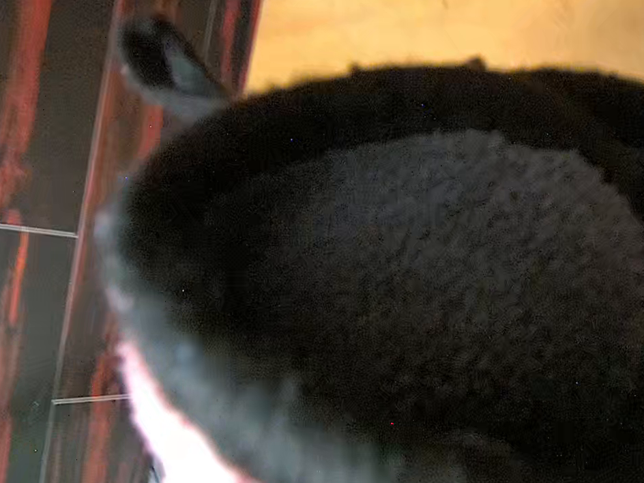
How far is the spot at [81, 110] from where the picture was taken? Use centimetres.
67.0
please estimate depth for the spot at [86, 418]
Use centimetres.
76.0
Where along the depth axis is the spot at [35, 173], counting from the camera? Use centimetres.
66.1
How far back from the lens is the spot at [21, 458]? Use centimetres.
72.8
